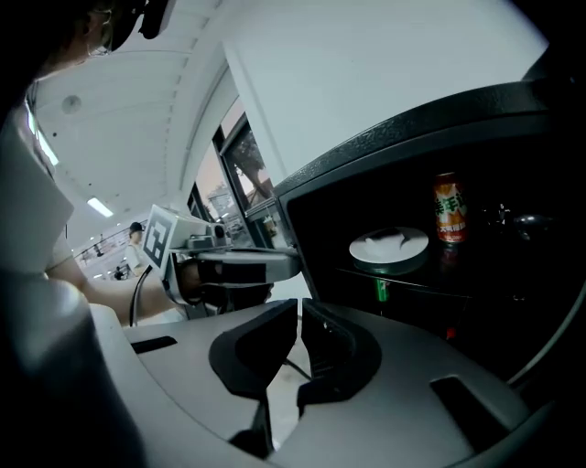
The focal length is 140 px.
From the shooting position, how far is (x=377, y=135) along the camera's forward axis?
0.086m

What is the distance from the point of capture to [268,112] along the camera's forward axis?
0.557 meters

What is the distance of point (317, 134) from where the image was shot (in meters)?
0.486

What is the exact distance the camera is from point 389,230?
0.838ft

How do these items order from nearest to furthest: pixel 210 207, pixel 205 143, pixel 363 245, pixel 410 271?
pixel 410 271, pixel 363 245, pixel 205 143, pixel 210 207

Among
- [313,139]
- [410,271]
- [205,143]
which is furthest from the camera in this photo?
[205,143]

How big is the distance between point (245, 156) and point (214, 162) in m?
0.620

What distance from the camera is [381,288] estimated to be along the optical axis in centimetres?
32.8

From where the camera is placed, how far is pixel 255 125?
61.0 cm

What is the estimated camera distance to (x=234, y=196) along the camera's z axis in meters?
1.391

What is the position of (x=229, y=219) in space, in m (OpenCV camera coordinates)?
(-0.987, -0.193, 1.819)

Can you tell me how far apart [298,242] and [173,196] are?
4290 millimetres

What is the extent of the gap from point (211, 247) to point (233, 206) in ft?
5.416

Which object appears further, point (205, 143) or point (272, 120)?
point (205, 143)

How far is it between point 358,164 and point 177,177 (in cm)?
387.3

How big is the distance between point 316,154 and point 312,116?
0.523ft

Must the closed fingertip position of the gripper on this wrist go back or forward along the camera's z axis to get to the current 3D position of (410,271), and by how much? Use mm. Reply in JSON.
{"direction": "forward", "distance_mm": 70}

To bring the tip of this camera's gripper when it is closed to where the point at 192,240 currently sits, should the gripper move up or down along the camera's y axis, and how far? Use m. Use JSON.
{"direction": "up", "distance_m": 0.045}

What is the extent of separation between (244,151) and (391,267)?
55.57 inches

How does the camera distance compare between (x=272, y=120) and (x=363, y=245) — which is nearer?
(x=363, y=245)

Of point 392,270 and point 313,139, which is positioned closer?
point 392,270

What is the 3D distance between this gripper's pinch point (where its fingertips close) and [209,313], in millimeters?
112

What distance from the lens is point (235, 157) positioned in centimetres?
123.9

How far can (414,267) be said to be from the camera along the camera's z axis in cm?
17.5

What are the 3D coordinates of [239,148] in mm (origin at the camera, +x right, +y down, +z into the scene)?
(-582, -826, 1157)

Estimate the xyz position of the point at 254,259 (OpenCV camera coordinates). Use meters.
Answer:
(-0.041, 0.023, 0.121)

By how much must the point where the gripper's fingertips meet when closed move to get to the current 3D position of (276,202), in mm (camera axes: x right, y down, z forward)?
(-34, -109, 138)
